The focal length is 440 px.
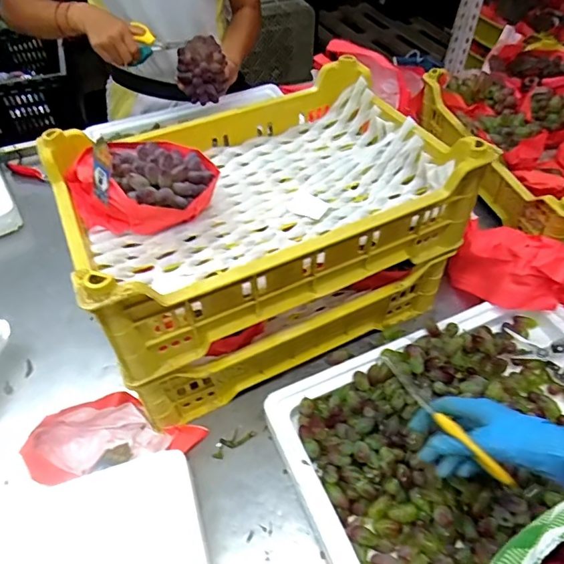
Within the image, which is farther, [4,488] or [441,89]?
[441,89]

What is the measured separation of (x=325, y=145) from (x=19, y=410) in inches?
22.46

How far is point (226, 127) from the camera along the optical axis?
0.660 meters

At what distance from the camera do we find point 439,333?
605mm

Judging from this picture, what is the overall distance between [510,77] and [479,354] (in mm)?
468

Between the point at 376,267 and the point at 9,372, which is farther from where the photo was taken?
the point at 9,372

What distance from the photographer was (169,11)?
82.8 cm

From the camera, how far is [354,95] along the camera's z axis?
2.087ft

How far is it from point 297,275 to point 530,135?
0.467 meters

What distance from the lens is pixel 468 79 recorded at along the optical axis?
78.4 cm

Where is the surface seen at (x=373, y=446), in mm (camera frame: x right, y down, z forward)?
(107, 192, 518)

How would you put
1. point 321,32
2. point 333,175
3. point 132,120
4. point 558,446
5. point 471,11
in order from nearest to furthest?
point 558,446, point 333,175, point 471,11, point 132,120, point 321,32

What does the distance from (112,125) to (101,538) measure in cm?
77.2

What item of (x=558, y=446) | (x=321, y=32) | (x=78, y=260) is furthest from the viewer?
(x=321, y=32)

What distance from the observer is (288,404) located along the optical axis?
564 mm

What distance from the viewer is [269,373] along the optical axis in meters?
0.627

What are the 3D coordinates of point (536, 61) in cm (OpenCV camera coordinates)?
(41.9, -36.3, 73.1)

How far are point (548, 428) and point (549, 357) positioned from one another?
0.242m

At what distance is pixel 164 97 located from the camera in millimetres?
947

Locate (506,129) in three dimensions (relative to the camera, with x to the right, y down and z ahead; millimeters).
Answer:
(353, -240, 700)

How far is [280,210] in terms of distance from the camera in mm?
588

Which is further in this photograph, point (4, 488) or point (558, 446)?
point (4, 488)

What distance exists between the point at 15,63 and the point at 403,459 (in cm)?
148.2
